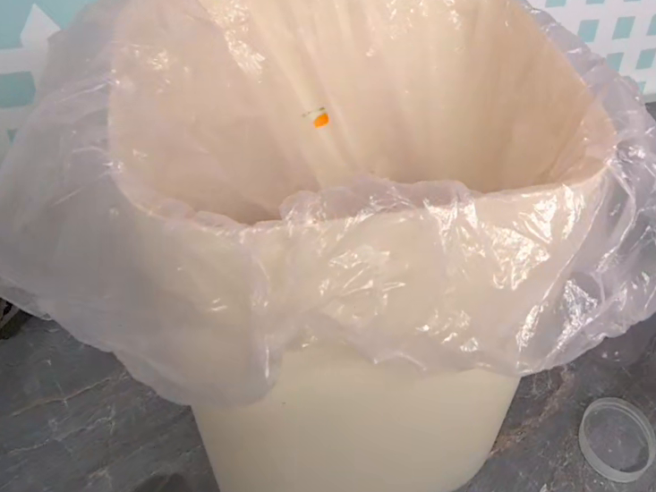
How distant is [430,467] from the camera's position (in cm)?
34.5

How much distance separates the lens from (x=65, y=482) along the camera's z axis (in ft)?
1.442

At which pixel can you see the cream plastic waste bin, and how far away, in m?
(353,451), 0.307 m

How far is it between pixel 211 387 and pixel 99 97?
0.352 feet

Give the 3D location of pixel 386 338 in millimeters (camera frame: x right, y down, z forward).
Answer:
(21, 29, 208)

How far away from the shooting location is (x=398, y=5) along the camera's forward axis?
35.6 centimetres

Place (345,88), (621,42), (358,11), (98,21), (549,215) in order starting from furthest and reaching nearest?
(621,42), (345,88), (358,11), (98,21), (549,215)

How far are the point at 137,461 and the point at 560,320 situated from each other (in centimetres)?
32.1

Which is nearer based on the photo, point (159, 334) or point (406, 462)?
point (159, 334)

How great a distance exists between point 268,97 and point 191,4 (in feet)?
0.213

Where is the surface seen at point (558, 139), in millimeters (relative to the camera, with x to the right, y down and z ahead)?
(114, -49, 278)

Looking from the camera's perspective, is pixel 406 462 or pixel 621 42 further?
pixel 621 42

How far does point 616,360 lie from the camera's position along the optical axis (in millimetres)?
472

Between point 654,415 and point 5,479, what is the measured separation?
0.440 meters

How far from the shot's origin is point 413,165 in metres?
0.416

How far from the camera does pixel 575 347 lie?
0.223m

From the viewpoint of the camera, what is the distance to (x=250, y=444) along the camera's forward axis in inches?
11.81

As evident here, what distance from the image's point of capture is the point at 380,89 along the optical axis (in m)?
0.392
